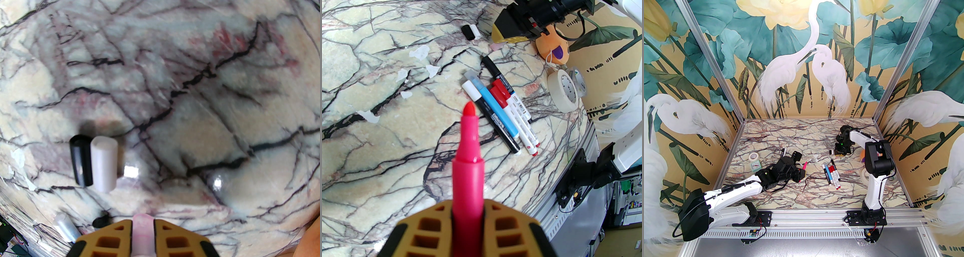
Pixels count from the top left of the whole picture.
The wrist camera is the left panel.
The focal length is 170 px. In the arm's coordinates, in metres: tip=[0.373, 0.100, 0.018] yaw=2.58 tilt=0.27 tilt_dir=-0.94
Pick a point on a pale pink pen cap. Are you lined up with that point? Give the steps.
Pale pink pen cap: at (142, 227)
Spot straight below the gripper: (148, 214)
Gap right in the picture ≈ 0.000 m
Gap up in the picture ≈ 0.002 m
Picture right, in the arm's axes = (cos(yaw), sin(yaw)) = (cos(2.58), sin(2.58)) = (-0.846, 0.533)
Picture up, in the arm's axes = (-sin(yaw), cos(yaw)) = (-0.533, -0.846)
Move = gap right × picture right + gap up × picture up = 0.000 × (-0.846, 0.533) + 0.002 × (-0.533, -0.846) = (-0.001, -0.002) m
Goal = tip + move = (0.373, 0.100) + (-0.001, -0.002) = (0.372, 0.098) m
Distance to move = √((-0.001)² + (-0.002)²) = 0.002 m
Lined up (within 0.02 m)? 0.002 < 0.02, so yes
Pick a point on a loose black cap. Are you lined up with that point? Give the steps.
Loose black cap: at (80, 160)
Spot straight below the gripper: (148, 214)
Gap right in the picture ≈ -0.041 m
Gap up in the picture ≈ 0.028 m
Picture right, in the arm's axes = (cos(yaw), sin(yaw)) = (cos(2.58), sin(2.58)) = (-0.846, 0.533)
Picture up, in the arm's axes = (-sin(yaw), cos(yaw)) = (-0.533, -0.846)
Move = gap right × picture right + gap up × picture up = -0.041 × (-0.846, 0.533) + 0.028 × (-0.533, -0.846) = (0.020, -0.046) m
Goal = tip + move = (0.373, 0.100) + (0.020, -0.046) = (0.393, 0.054) m
Distance to move = √(0.020² + (-0.046)²) = 0.050 m
Lined up (within 0.02 m)? 0.050 ≥ 0.02, so no
